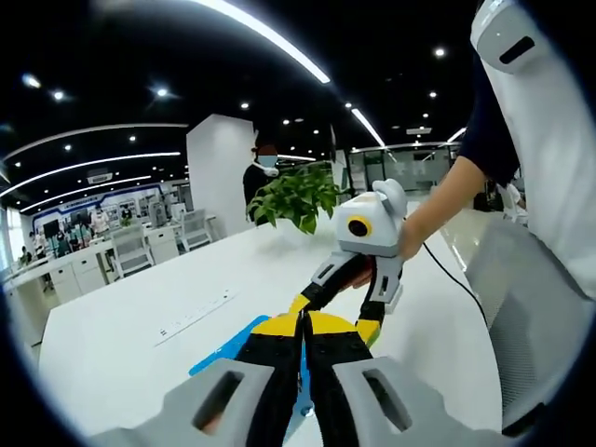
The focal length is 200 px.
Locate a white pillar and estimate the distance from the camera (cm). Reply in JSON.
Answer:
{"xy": [219, 178], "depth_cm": 302.8}

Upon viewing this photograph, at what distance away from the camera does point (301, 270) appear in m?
0.594

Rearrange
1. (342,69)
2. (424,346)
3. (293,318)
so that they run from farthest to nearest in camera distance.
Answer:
1. (342,69)
2. (424,346)
3. (293,318)

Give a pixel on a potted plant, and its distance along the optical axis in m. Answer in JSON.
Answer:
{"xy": [298, 197], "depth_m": 0.742}

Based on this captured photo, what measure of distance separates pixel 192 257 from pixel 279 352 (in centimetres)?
94.7

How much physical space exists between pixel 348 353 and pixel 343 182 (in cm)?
219.0

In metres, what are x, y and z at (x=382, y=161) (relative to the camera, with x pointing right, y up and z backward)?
(2.351, 1.832, -5.213)

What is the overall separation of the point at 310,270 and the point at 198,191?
11.449ft

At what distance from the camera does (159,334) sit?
293 millimetres

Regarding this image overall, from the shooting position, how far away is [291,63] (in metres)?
2.189

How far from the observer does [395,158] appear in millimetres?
5070

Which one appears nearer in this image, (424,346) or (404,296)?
(424,346)

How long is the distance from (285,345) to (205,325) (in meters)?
0.377

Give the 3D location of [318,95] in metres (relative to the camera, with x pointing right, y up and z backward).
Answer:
(0.335, 2.530, -3.259)

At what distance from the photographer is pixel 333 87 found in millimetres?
2971

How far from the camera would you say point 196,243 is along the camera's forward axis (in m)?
2.579

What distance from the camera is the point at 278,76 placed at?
2.500 meters

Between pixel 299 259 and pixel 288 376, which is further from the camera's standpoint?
pixel 299 259

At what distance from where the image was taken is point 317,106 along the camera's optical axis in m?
3.717
